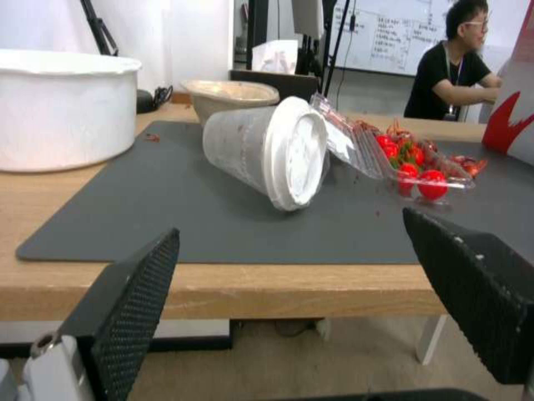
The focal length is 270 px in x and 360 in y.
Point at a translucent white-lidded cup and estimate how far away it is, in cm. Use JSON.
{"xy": [271, 148], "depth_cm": 24.7}
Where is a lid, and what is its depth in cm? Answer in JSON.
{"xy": [295, 137], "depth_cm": 26.0}
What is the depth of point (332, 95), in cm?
282.5
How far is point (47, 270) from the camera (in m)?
0.214
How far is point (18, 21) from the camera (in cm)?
67.4
